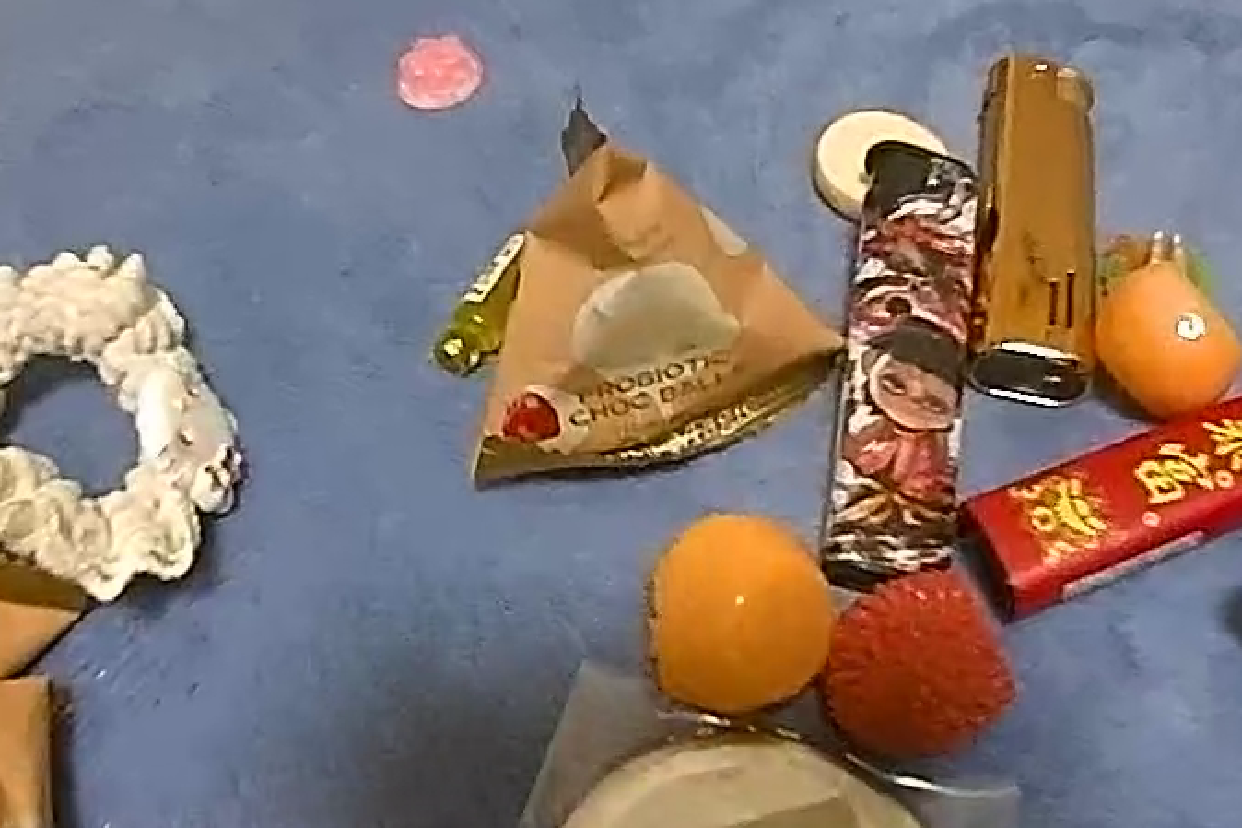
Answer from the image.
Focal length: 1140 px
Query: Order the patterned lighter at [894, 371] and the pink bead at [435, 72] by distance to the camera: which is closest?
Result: patterned lighter
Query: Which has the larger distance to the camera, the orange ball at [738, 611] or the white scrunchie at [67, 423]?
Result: white scrunchie
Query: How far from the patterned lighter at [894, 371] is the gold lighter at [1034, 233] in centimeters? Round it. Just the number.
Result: 4
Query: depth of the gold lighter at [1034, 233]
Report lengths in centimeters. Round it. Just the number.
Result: 18
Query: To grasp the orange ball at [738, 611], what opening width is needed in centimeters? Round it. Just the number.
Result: 2
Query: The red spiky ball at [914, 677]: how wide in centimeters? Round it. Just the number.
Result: 2
